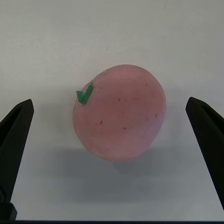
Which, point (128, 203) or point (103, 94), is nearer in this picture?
point (103, 94)

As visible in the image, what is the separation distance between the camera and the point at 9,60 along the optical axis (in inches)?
6.81

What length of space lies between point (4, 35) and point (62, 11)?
0.183 ft

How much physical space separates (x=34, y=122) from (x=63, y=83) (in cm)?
4.5

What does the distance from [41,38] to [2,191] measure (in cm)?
14.1

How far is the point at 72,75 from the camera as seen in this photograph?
7.22 inches

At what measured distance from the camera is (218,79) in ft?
0.680

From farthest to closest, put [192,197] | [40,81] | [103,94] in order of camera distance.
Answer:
1. [192,197]
2. [40,81]
3. [103,94]

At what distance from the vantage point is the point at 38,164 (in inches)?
7.37

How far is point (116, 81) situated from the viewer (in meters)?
0.151

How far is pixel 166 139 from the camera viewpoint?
206mm

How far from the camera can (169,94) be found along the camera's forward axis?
20.1 cm

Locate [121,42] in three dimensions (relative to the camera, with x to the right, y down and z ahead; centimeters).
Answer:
(0.8, -6.4, 18.8)

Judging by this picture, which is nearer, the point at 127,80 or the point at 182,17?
the point at 127,80

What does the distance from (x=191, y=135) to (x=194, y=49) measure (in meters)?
0.083

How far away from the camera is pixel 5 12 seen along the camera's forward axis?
0.552 ft

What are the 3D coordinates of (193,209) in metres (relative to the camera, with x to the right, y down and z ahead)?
(0.085, 0.102, 0.219)
